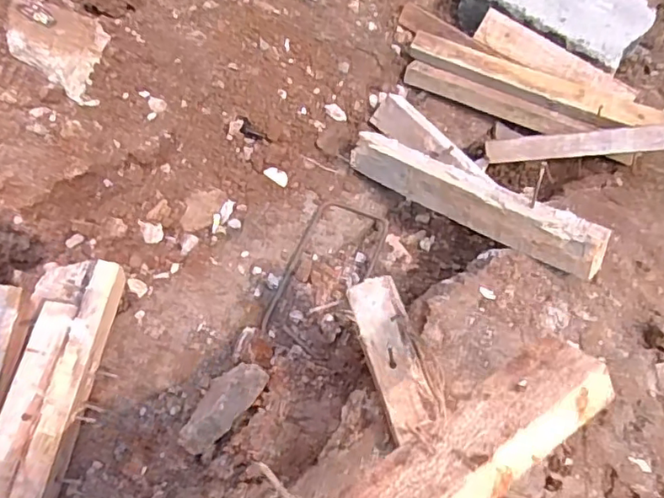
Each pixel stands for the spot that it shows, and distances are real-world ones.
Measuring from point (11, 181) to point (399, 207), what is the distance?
0.541 meters

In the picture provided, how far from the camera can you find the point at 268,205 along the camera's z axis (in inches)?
34.84

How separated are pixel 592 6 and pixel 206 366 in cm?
88.6

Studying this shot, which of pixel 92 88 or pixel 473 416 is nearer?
pixel 473 416

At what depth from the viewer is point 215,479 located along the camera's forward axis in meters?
0.637

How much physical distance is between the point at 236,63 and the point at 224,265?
32.3 centimetres

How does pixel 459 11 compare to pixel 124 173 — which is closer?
pixel 124 173

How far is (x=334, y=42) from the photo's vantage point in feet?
3.215

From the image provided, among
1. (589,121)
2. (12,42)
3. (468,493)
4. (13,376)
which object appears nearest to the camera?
(468,493)

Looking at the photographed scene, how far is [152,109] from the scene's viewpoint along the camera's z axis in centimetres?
82.1

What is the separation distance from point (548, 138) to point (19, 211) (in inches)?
29.70

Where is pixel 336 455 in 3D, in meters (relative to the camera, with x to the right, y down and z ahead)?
(0.005, 0.208, 0.577)

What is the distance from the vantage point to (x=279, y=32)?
0.945 metres

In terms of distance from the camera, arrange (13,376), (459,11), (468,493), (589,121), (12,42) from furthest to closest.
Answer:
(459,11), (589,121), (12,42), (13,376), (468,493)

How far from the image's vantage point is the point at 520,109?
946 millimetres

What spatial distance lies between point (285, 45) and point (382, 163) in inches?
10.87

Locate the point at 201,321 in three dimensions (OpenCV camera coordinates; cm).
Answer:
(-17.8, 9.9, 78.3)

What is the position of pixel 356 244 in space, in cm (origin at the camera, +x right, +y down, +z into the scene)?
(3.7, -0.6, 86.7)

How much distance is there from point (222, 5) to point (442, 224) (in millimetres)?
502

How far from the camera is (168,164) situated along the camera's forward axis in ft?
2.760

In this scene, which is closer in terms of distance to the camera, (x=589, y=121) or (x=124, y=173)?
(x=124, y=173)

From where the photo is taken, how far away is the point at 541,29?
38.22 inches

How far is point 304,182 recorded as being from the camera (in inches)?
35.72
